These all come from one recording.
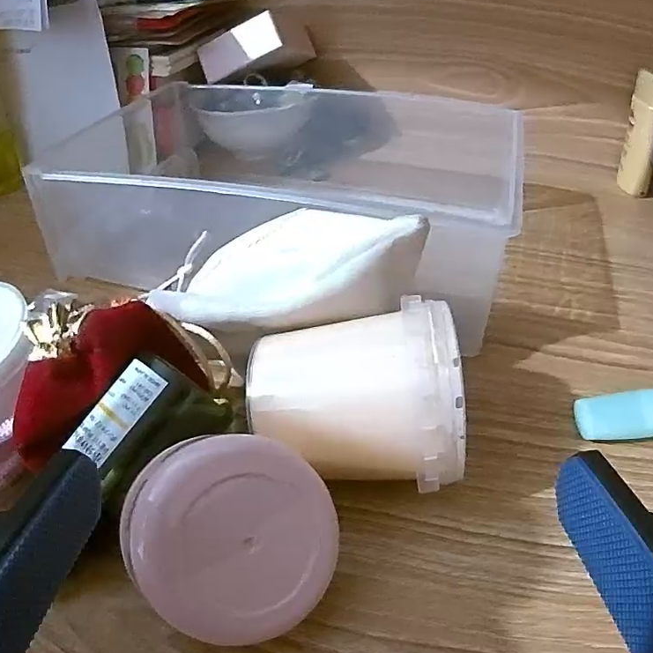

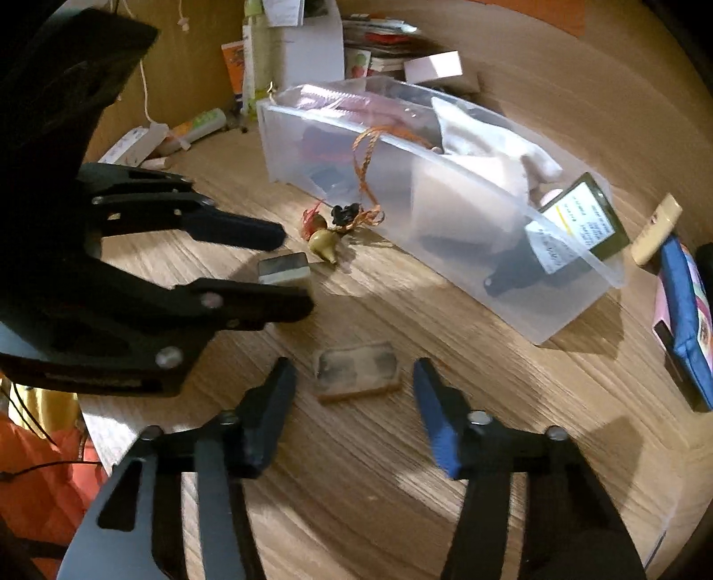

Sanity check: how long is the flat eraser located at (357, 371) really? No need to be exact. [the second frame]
39 millimetres

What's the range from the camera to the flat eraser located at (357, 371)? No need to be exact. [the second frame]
121 millimetres

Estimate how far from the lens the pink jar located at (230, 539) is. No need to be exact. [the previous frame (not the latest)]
132 millimetres

